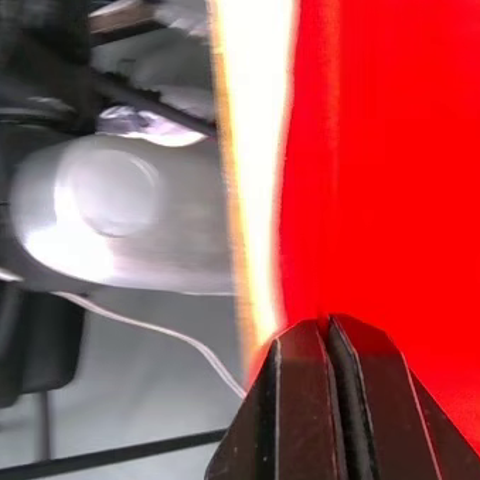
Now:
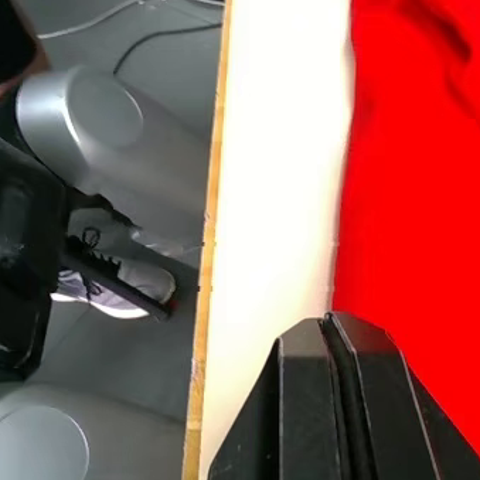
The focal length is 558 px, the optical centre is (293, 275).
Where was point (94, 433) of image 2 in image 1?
[158, 171]
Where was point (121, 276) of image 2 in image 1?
[164, 101]
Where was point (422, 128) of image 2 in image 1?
out of view
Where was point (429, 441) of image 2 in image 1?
on the gripper
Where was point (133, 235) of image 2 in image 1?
[158, 18]
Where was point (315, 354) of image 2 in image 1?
on the gripper
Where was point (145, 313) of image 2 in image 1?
[195, 135]
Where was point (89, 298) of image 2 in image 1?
[140, 130]
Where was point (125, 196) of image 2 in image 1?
out of view
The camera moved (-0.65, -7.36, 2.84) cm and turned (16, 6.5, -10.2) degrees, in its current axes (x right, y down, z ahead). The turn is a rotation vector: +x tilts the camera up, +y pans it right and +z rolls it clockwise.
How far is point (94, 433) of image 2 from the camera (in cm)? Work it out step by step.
In image 1: (158, 171)
Lens distortion: small
With the camera's turn undone = (158, 171) rotated by (-16, -6.5, 10.2) degrees = (99, 298)
Shift in y = 298 - 433 = -135 px
Pixels from centre = 298 - 275 = 23 px
Depth = (focal length · move down - pixels from centre · move ahead) / shift = (558 · (-7.36) - 23 · 2.84) / (-135) = (-4106.88 - 65.32) / (-135) = -4172.2 / (-135) = 30.9 cm
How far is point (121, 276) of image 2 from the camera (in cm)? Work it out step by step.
In image 1: (164, 101)
Lens distortion: small
With the camera's turn undone = (164, 101) rotated by (-16, -6.5, 10.2) degrees = (123, 234)
Shift in y = 234 - 276 = -42 px
Pixels from centre = 234 - 275 = -41 px
Depth = (focal length · move down - pixels from centre · move ahead) / shift = (558 · (-7.36) - (-41) · 2.84) / (-42) = (-4106.88 - (-116.44)) / (-42) = -3990.44 / (-42) = 95.0 cm
